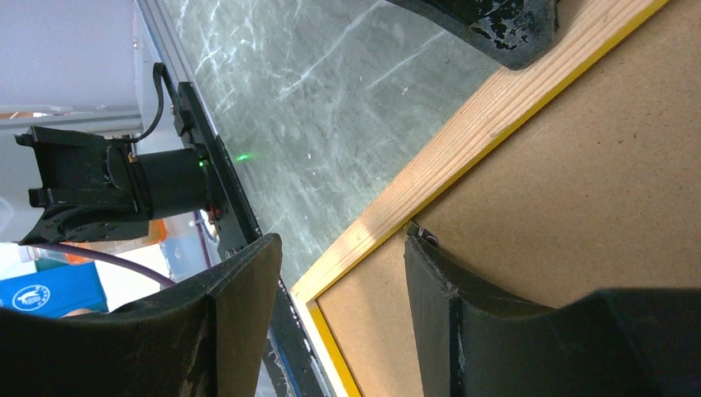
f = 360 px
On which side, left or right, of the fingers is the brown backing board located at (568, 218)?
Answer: right
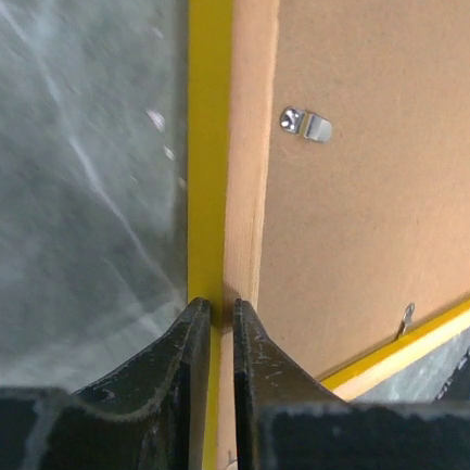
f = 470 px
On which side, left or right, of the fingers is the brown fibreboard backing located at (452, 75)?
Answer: right
